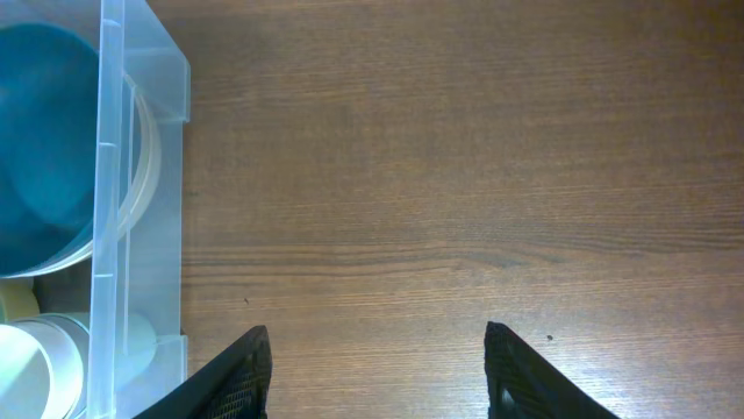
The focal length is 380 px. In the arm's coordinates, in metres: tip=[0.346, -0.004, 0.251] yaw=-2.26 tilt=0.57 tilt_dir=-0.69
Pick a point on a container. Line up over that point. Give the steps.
Container: at (143, 64)
Spot straight below the gripper: (370, 284)
Gap right in the image ≈ -0.175 m
Gap up in the image ≈ 0.170 m
Image right, in the arm's axes = (cos(yaw), sin(yaw)) = (cos(-2.26), sin(-2.26)) = (-0.636, -0.772)
Image up, in the arm's axes = (-sin(yaw), cos(yaw)) = (0.772, -0.636)
Move = gap right × image right + gap up × image up = -0.175 × (-0.636, -0.772) + 0.170 × (0.772, -0.636) = (0.243, 0.027) m
New position = tip + move = (0.346, -0.004) + (0.243, 0.027) = (0.589, 0.023) m
Length of the move = √(0.243² + 0.027²) = 0.244 m
Lined up before moving (within 0.02 m)? 0.244 ≥ 0.02, so no
